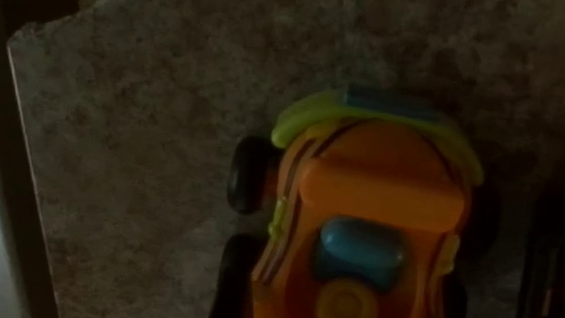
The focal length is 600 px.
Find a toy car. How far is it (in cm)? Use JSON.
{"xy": [361, 251], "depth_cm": 18.5}
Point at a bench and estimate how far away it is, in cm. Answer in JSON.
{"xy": [143, 151], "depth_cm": 24.2}
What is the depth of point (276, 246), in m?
0.19
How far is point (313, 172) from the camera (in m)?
0.17
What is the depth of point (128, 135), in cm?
24.0
